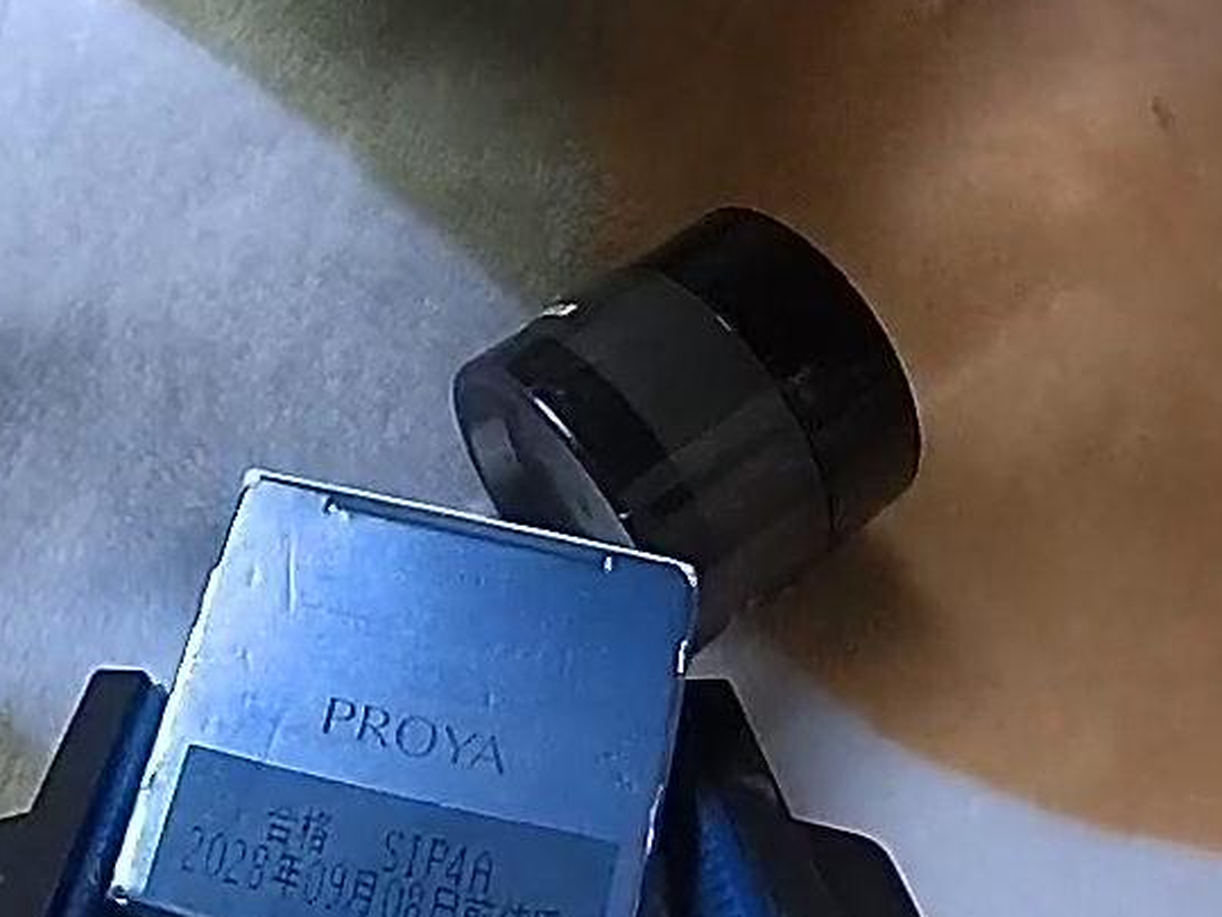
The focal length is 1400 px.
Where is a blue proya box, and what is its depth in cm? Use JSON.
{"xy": [415, 791], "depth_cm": 9.4}
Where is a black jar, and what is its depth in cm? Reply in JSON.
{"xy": [698, 406], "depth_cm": 11.7}
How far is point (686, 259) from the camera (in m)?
0.126
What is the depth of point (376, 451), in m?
0.136
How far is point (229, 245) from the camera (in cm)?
13.8
